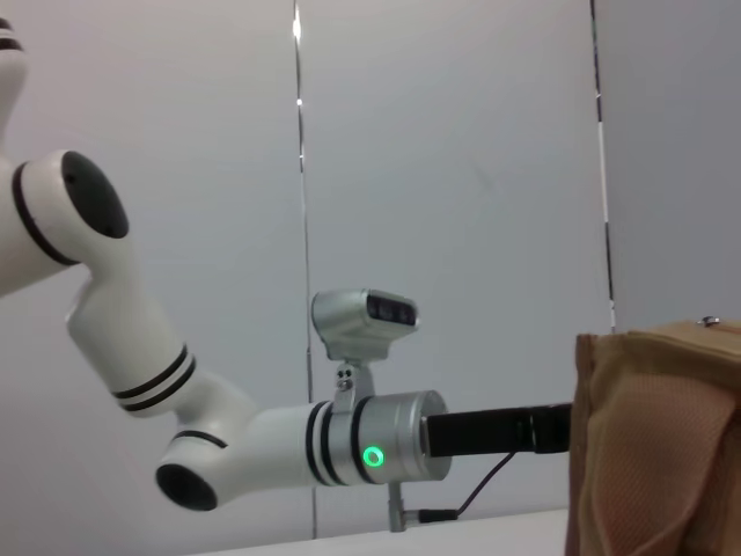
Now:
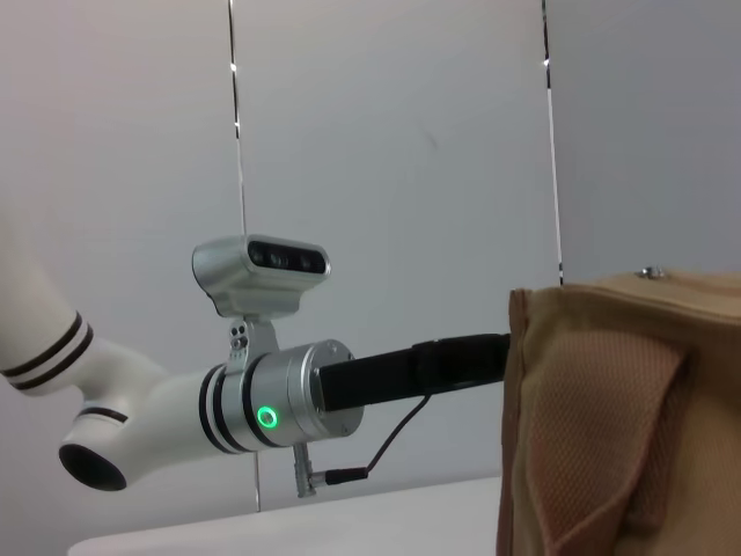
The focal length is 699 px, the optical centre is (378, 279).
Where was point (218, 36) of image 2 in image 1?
[286, 77]
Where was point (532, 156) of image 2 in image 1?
[583, 192]
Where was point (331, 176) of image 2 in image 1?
[388, 209]
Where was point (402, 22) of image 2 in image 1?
[459, 63]
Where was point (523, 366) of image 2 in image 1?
[590, 404]
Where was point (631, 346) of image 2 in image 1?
[691, 390]
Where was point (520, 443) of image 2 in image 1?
[586, 474]
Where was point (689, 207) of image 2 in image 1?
out of view
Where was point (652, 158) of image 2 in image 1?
[704, 196]
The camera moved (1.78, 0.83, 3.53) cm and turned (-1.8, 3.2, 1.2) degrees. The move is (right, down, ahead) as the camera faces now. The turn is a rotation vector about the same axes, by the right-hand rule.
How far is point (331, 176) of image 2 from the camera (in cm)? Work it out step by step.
Same point in image 1: (388, 209)
Lens distortion: small
With the camera's turn undone = (388, 209) rotated by (1.8, -3.2, -1.2) degrees = (347, 187)
Shift in x = 347 - 331 = 16 px
Pixels from centre = 347 - 378 = -31 px
Depth = (focal length · move right - pixels from centre · move ahead) / shift = (699 · 1.78 - (-31) · 3.53) / 16 = (1244.22 - (-109.43)) / 16 = 1353.65 / 16 = 84.6 cm
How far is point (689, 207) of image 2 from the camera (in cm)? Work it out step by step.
Same point in image 1: out of view, so can't triangulate
Depth ≈ 74.1 cm
